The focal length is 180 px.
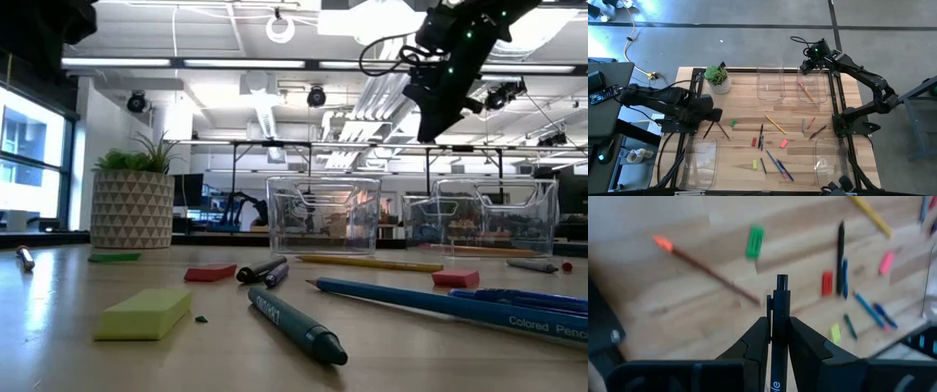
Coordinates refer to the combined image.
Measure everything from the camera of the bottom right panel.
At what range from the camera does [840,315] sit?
388 mm

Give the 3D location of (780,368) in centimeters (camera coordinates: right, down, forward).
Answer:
(1.0, 4.2, 10.2)

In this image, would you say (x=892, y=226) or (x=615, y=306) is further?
(x=892, y=226)

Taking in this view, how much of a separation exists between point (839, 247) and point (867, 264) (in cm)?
9.4

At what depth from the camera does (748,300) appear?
29.5 cm

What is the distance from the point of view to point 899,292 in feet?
1.465

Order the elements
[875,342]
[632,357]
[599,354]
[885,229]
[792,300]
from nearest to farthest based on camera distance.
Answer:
[599,354] → [632,357] → [792,300] → [885,229] → [875,342]

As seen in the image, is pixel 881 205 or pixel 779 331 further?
pixel 881 205

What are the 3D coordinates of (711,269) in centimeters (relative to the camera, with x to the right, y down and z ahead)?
(-7.7, -3.9, 25.9)

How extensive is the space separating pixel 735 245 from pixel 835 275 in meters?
0.209

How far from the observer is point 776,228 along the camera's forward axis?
0.919 feet

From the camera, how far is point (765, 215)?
26.8cm

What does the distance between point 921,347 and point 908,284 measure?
40.6cm

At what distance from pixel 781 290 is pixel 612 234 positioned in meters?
0.226

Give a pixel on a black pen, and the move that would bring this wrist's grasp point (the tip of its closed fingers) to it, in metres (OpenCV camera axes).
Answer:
(780,305), offset (-0.001, -0.014, -0.009)

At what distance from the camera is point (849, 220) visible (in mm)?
329

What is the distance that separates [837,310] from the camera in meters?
0.379

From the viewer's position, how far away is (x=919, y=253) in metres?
0.435
